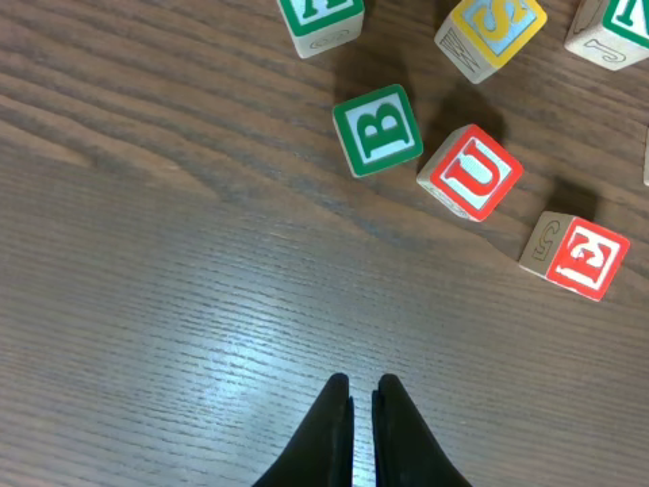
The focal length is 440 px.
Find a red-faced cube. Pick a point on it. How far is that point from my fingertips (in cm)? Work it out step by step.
Where the fingertips would meet: at (355, 399), depth ≈ 9.5 cm
Red-faced cube: at (575, 252), depth ≈ 18.9 cm
Forward = object depth − fingertip depth = 18.9 − 9.5 = 9.4 cm
Right of the fingertips ≈ 9.4 cm
Down from the fingertips ≈ -3.0 cm
Total distance = √(forward² + right² + down²) = √(9.4² + 9.4² + (-3.0)²) = 13.6 cm
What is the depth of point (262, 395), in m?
0.222
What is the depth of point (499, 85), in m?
0.207
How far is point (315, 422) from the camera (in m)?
0.071
